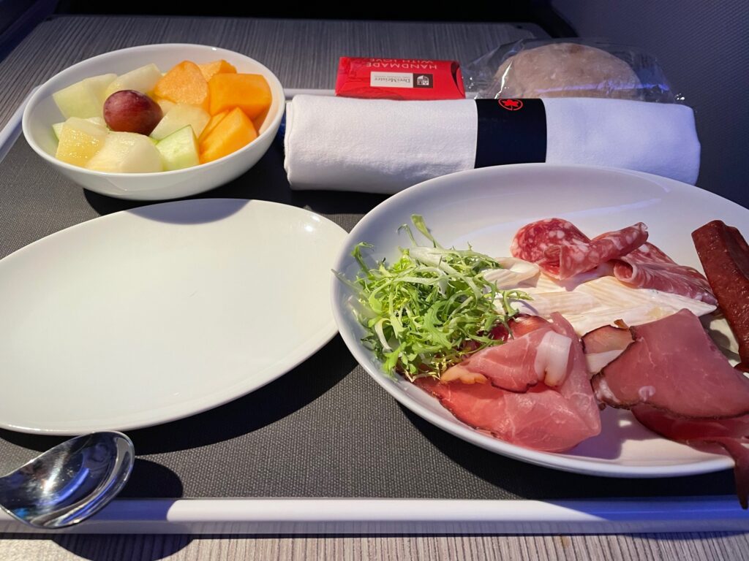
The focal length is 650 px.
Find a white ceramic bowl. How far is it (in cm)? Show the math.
Pixel: (158, 180)
Endpoints: (23, 124), (279, 124)
Span in pixels = 279 − 23 = 256 px
Actual span ≈ 12.7 cm
Depth = focal length × actual span ÷ span in pixels = 650 × 12.7 ÷ 256 = 32.2 cm
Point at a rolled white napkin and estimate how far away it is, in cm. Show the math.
Pixel: (451, 140)
Endpoints: (284, 143), (694, 134)
Span in pixels = √((694 − 284)² + (143 − 134)²) = 410 px
Actual span ≈ 20.9 cm
Depth = focal length × actual span ÷ span in pixels = 650 × 20.9 ÷ 410 = 33.1 cm
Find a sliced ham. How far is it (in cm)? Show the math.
Pixel: (530, 405)
Endpoints: (416, 384), (595, 401)
Span in pixels = √((595 − 416)² + (401 − 384)²) = 180 px
Actual span ≈ 6.4 cm
Depth = focal length × actual span ÷ span in pixels = 650 × 6.4 ÷ 180 = 23.1 cm
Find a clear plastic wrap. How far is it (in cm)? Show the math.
Pixel: (567, 71)
Endpoints: (464, 68), (663, 74)
Span in pixels = √((663 − 464)² + (74 − 68)²) = 199 px
Actual span ≈ 12.1 cm
Depth = focal length × actual span ÷ span in pixels = 650 × 12.1 ÷ 199 = 39.5 cm
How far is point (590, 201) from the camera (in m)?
0.33
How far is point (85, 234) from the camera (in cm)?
30.5
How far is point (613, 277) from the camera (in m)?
0.29
